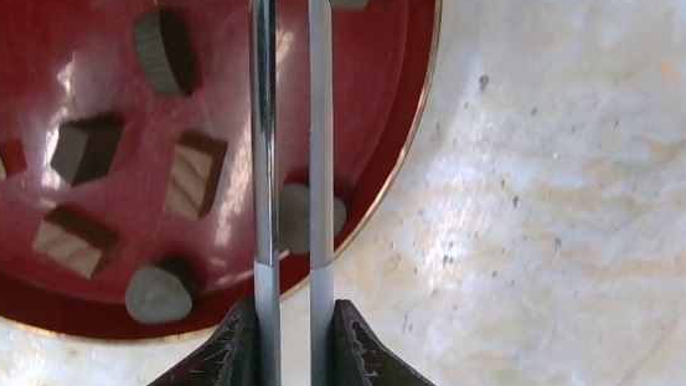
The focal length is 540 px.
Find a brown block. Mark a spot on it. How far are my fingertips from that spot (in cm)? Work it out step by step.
Where the fingertips would meet: at (300, 308), depth: about 14.9 cm
Brown block: at (75, 240), depth: about 25.7 cm
Ahead = object depth - fingertip depth = 25.7 - 14.9 = 10.8 cm
Right of the fingertips: about -11.1 cm
Down from the fingertips: about -1.8 cm
Total distance = sqrt(ahead^2 + right^2 + down^2) = sqrt(10.8^2 + (-11.1)^2 + (-1.8)^2) = 15.6 cm
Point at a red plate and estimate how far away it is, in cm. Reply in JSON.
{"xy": [26, 68], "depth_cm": 24.4}
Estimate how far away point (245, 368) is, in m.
0.103
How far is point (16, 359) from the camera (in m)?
0.309
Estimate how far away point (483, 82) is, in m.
0.230
